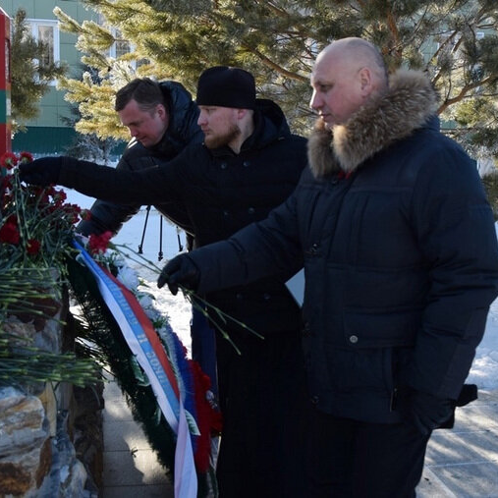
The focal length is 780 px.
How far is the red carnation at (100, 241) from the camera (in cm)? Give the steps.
Endpoints: (89, 238), (111, 238)
True span ≈ 8.8 cm
Span in pixels = 111 - 89 = 22 px
Distance from the camera = focal length * true span / span in pixels = 780 * 8.8 / 22 = 312.0 cm
